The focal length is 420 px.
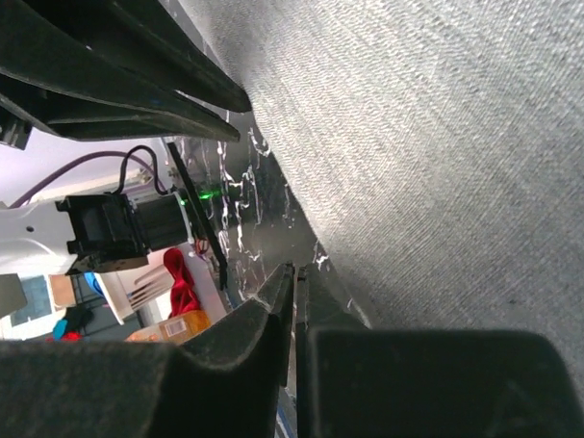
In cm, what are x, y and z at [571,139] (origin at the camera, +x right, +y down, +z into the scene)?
(5.3, -1.5, 7.6)

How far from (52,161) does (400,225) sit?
0.73 m

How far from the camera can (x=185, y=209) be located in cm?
50.2

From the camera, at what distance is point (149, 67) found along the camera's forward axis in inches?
7.14

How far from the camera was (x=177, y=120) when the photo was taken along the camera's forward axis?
0.18 metres

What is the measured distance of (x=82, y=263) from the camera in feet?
1.45

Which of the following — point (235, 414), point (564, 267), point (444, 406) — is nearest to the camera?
point (444, 406)

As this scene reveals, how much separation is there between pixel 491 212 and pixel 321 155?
0.272 feet

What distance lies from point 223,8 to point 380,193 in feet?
0.49

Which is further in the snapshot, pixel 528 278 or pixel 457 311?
pixel 457 311

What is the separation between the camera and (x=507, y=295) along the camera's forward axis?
0.332ft

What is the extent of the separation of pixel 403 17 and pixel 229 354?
9.3 centimetres

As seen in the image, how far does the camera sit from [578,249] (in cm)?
8.1

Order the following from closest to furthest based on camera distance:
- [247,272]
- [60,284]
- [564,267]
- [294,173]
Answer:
[564,267]
[294,173]
[247,272]
[60,284]

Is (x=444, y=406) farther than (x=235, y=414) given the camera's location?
No

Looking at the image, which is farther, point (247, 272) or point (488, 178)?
point (247, 272)

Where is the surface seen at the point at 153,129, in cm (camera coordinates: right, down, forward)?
(-6.3, -4.1, 19.5)

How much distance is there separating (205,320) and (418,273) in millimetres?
697

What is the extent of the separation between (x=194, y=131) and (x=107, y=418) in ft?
0.56

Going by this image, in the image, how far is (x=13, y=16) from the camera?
0.389 ft

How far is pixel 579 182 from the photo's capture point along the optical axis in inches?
3.02

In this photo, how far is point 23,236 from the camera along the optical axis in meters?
0.40

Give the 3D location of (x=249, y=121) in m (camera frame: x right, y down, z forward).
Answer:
(-0.024, -0.057, 0.246)
